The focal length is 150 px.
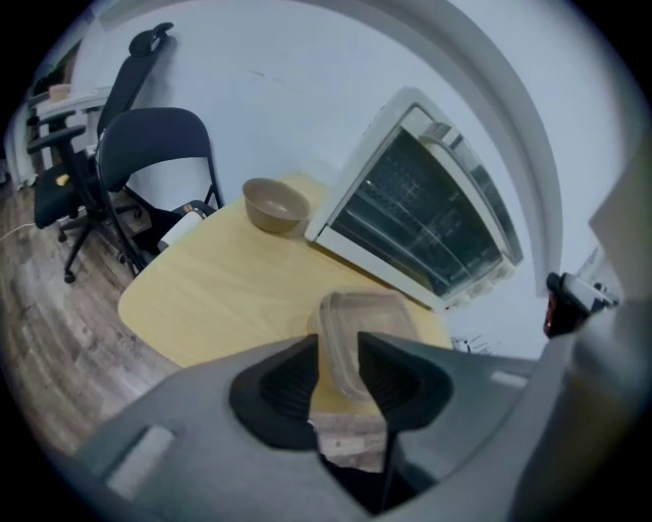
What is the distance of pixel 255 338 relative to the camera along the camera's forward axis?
0.143 metres

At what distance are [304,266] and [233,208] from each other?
16.1cm

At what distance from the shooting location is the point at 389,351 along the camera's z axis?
7.7 cm

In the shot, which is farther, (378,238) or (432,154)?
(378,238)

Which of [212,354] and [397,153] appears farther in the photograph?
[397,153]

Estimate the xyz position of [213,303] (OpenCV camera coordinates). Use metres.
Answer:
(-0.131, 0.049, 0.144)

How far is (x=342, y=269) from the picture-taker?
0.924ft

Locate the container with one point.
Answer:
(361, 323)

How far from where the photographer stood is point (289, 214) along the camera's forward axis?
291 millimetres

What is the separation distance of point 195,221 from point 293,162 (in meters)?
0.437

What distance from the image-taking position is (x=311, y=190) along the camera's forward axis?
1.601ft

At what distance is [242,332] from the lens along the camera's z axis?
0.462ft

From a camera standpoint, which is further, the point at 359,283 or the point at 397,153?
the point at 359,283

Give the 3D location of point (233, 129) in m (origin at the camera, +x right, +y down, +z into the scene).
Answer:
(-0.392, -0.524, 0.449)

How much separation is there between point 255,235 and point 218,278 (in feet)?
0.300

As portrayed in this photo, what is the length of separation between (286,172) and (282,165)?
0.109 ft

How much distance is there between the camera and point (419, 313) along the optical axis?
1.133 ft

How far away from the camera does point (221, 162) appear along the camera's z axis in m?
0.533
